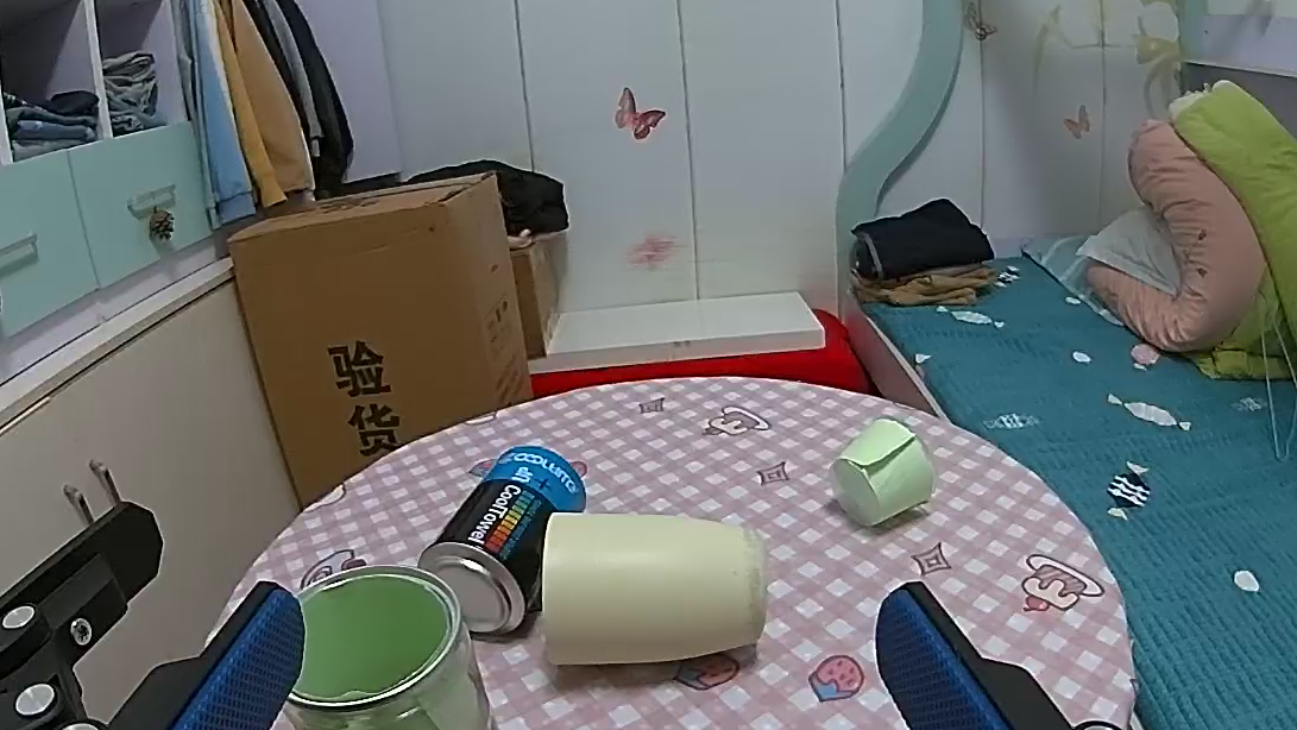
**How wide must the gripper open to fit around the cream cylindrical cup located at (631, 585), in millimetres? No need to be exact.**
72 millimetres

**What's the real length of the cream cylindrical cup located at (631, 585), longest dimension, in millimetres? No need to be exact.**
105 millimetres

**Hey, which is nearer the camera, the cream cylindrical cup located at (631, 585) or the cardboard box located at (531, 258)?**
the cream cylindrical cup

